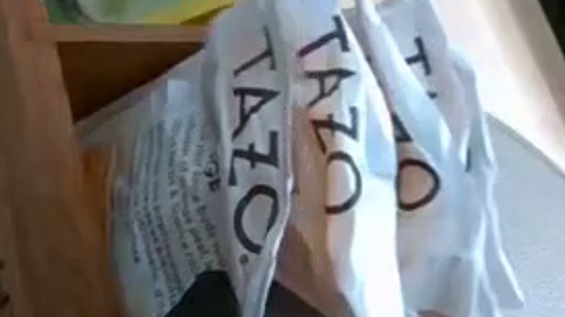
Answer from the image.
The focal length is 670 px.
<question>Of the surface at (452, 75) and the surface at (17, 3), which is a longer way from the camera?</question>
<answer>The surface at (452, 75).</answer>
<question>Of the surface at (36, 63) and the surface at (402, 30), which is a longer way from the camera?</question>
<answer>The surface at (402, 30).</answer>
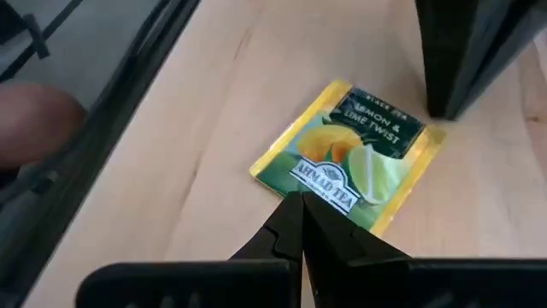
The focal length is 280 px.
<question>Of the surface at (230, 31) and the surface at (527, 121), which is a longer way from the camera?</question>
<answer>The surface at (230, 31).</answer>
<question>Of the surface at (254, 127) and the surface at (528, 285), which is a longer way from the camera?</question>
<answer>The surface at (254, 127).</answer>
